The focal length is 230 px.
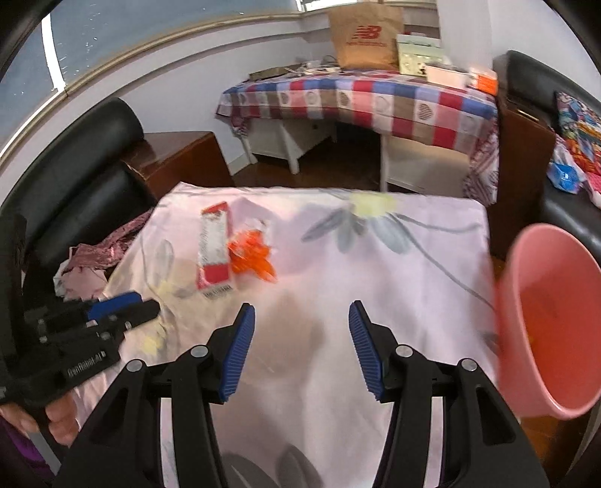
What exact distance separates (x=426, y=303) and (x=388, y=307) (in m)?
0.037

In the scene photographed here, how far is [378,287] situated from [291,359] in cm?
10.1

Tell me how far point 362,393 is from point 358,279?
10.7 centimetres

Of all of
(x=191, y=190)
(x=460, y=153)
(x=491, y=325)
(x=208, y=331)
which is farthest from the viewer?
(x=460, y=153)

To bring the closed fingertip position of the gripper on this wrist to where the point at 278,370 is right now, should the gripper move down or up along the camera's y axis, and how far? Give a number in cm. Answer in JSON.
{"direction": "down", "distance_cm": 6.8}

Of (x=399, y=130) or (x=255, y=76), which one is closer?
(x=399, y=130)

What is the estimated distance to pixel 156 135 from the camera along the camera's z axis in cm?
63.4

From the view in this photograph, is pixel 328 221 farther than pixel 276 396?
Yes

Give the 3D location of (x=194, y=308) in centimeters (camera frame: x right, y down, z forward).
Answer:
(-11.8, 6.8, 23.2)

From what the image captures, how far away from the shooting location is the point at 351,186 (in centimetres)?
109.6

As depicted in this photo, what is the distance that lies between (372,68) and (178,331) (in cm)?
122.1

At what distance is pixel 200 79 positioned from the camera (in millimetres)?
911

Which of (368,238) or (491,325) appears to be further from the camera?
(368,238)

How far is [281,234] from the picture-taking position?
27.4 cm

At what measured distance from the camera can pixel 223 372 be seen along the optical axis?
0.231 feet

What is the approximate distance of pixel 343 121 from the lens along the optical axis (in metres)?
0.786

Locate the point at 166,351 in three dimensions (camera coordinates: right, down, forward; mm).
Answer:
(-145, 112, 200)

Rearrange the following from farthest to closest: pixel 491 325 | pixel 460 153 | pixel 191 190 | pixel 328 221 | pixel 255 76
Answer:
pixel 255 76, pixel 460 153, pixel 191 190, pixel 328 221, pixel 491 325

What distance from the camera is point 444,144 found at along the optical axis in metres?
0.596

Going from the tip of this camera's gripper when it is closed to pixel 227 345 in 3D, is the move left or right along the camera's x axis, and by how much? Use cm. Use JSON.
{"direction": "left", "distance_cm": 3.0}

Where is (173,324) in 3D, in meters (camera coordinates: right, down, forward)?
(-0.144, 0.087, 0.222)

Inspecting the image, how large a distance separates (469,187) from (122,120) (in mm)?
1271

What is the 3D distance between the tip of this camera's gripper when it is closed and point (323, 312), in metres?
0.079

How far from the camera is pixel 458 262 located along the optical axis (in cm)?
19.6

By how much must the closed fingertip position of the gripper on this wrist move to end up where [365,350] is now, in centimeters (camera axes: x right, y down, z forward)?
(2.6, 0.7, -4.1)

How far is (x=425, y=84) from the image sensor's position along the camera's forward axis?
562mm

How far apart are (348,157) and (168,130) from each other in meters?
1.025
